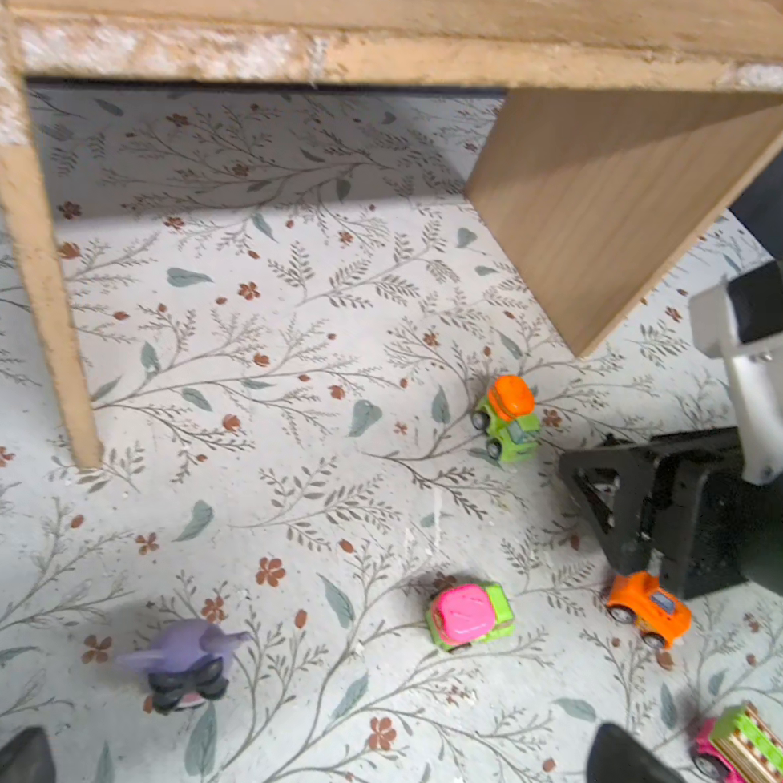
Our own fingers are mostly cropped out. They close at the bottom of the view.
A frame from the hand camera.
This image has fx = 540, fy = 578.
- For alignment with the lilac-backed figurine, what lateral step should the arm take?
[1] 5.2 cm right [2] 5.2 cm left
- [2]
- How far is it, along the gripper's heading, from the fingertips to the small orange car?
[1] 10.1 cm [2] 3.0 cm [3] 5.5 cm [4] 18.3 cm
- [4]
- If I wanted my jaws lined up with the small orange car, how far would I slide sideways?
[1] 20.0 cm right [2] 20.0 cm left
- [1]
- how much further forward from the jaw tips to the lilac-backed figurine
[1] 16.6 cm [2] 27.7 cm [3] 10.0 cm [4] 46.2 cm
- [3]
